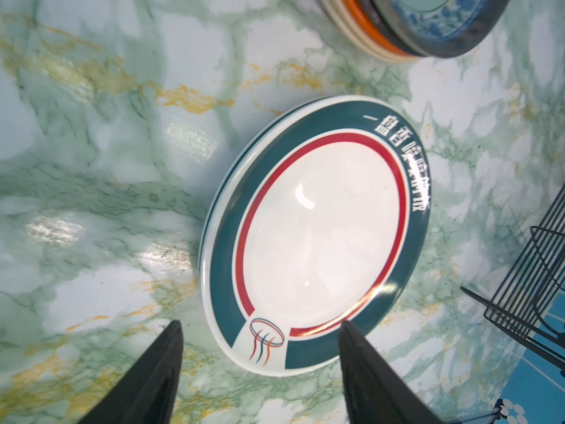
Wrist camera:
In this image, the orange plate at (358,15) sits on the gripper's right.
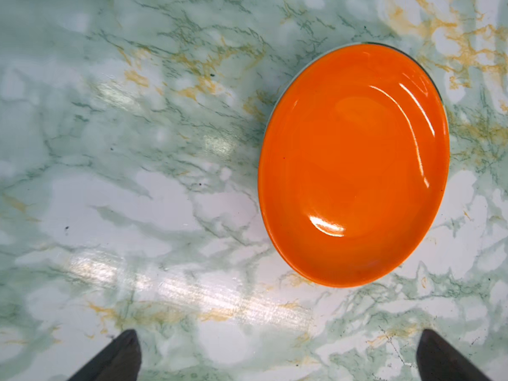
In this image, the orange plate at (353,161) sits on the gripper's right.
